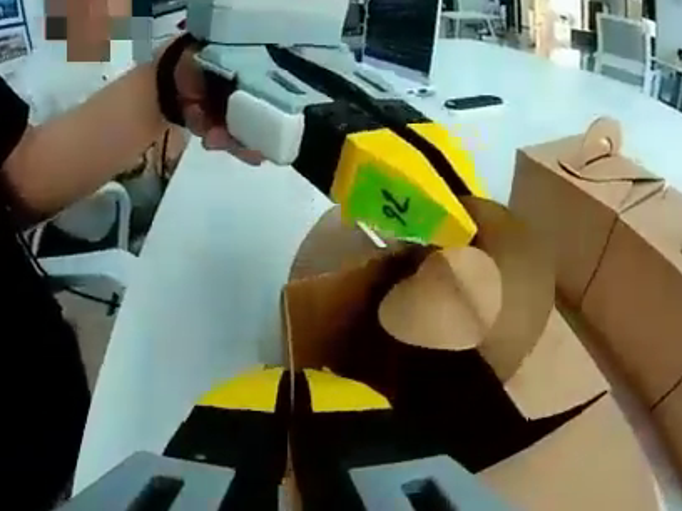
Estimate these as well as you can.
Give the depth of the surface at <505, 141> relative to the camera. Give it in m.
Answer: Approx. 0.427 metres.
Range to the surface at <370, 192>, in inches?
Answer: Approx. 4.3 inches.
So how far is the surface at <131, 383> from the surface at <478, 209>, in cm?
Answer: Approx. 22.3 centimetres.
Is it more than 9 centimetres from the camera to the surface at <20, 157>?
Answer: Yes.
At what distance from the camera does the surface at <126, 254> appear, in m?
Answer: Approx. 0.437 metres.
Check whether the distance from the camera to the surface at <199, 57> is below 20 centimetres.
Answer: Yes.
